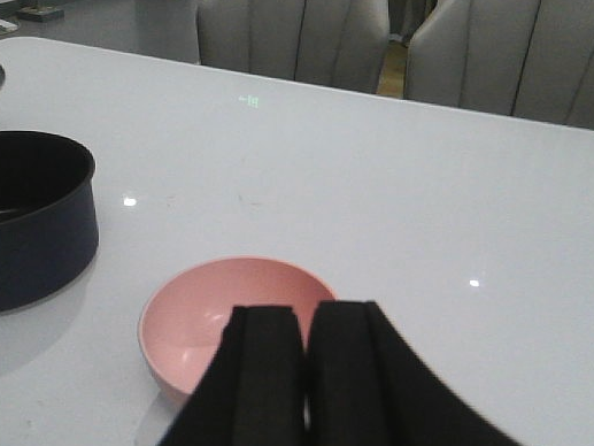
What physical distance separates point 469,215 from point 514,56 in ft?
2.436

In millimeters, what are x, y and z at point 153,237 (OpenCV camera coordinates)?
(-137, 14, 541)

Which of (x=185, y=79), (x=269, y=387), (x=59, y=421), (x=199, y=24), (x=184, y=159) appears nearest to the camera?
(x=269, y=387)

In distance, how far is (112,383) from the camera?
39.6cm

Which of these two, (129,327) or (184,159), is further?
(184,159)

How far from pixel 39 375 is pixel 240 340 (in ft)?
1.160

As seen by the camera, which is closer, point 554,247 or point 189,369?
point 189,369

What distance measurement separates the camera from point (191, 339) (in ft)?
1.337

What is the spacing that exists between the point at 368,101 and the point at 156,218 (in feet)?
1.432

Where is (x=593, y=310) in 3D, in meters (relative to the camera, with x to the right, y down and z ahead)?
(0.249, 0.073, 0.487)

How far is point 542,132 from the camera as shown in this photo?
2.626ft

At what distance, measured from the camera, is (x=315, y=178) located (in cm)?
65.7

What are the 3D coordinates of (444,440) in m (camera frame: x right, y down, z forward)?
(0.019, 0.027, 0.074)

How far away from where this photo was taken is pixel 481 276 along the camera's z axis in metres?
0.519

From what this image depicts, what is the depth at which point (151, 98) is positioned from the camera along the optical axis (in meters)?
0.840

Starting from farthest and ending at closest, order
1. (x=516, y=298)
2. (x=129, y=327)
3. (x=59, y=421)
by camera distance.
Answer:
(x=516, y=298) > (x=129, y=327) > (x=59, y=421)

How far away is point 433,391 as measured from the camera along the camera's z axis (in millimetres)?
85

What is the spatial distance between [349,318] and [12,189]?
1.751ft

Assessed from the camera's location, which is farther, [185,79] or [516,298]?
[185,79]

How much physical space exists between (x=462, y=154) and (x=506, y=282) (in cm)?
25.7

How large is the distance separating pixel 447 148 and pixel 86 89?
0.544m

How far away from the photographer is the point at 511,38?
1.189 metres

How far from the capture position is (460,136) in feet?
2.546
